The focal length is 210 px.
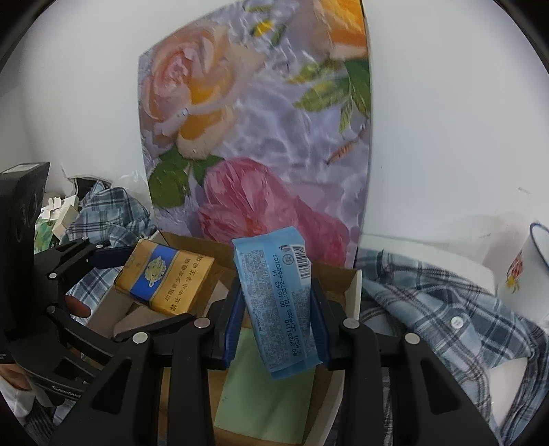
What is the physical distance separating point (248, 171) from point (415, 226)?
0.21 metres

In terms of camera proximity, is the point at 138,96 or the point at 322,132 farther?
the point at 138,96

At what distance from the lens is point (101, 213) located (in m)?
0.29

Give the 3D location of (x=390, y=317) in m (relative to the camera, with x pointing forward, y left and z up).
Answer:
(0.143, -0.095, -0.072)

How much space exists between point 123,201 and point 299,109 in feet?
1.12

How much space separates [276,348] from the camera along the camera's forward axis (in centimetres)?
9.7

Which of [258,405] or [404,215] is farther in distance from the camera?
[404,215]

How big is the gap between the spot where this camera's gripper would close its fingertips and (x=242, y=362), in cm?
7.7

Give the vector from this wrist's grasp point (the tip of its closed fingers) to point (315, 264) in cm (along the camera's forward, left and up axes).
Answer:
(4.6, -3.4, 0.6)

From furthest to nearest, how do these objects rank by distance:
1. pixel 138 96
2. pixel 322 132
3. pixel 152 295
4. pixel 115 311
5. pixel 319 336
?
pixel 138 96
pixel 115 311
pixel 322 132
pixel 152 295
pixel 319 336

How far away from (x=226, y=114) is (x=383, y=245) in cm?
23.4

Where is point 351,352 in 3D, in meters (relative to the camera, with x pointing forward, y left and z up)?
(0.064, -0.028, -0.045)

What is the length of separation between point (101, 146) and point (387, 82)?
1.832ft

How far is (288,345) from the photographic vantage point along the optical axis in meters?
0.10

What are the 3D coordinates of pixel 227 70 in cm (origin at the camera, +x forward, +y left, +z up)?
(15.1, 4.3, 14.7)

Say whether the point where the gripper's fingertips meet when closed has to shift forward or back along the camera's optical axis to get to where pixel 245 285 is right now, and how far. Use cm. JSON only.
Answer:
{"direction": "back", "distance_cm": 2.8}

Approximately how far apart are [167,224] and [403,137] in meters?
0.33

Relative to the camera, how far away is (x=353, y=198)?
6.29 inches

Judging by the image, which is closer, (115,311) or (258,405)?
(258,405)

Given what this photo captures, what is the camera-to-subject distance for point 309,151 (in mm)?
159

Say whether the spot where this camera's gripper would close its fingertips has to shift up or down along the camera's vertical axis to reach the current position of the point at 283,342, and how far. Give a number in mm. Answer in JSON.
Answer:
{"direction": "down", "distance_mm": 22}

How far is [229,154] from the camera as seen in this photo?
19.1 centimetres

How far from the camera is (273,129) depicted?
162 mm

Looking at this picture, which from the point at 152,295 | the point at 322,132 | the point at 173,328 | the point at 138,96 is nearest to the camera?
the point at 173,328

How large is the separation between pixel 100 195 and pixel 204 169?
267 millimetres

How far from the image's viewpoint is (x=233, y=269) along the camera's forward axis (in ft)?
0.73

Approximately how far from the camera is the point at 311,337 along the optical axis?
101mm
